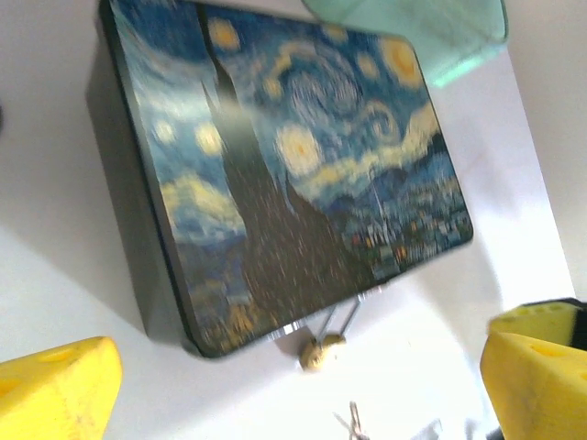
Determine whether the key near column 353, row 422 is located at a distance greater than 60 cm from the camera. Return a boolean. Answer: False
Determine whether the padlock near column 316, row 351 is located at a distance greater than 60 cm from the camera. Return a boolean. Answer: False
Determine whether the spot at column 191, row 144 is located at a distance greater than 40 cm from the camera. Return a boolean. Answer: False
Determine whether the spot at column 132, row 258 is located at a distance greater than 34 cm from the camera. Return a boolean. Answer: False
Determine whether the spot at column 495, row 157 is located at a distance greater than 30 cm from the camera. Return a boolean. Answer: True
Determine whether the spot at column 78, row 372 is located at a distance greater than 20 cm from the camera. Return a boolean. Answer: False
